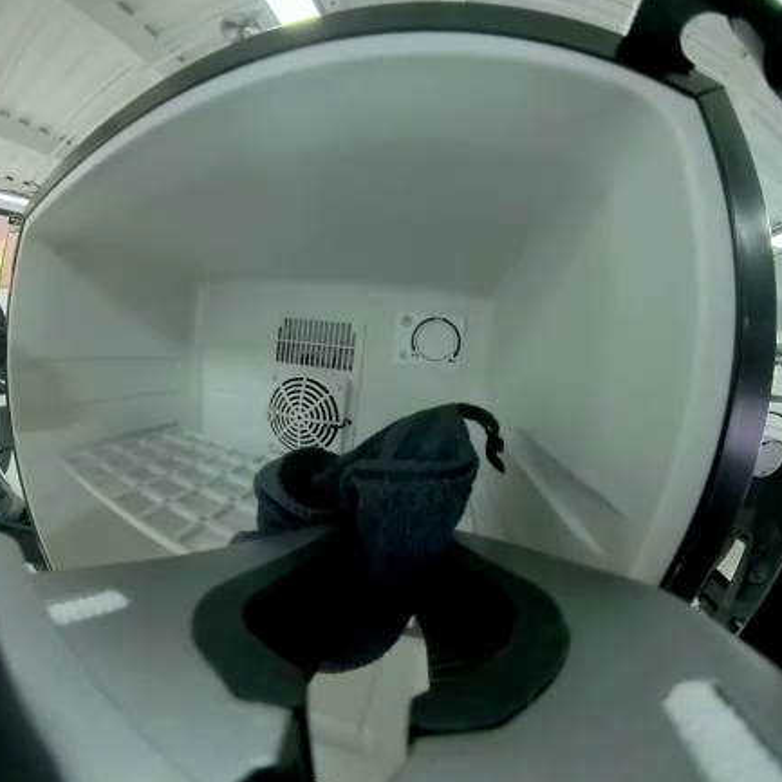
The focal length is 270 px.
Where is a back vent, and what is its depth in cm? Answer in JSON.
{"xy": [313, 344], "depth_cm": 27.2}
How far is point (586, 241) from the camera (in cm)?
7.7
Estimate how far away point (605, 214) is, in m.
0.063
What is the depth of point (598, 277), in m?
0.072
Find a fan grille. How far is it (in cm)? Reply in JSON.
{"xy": [304, 414], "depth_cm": 26.7}
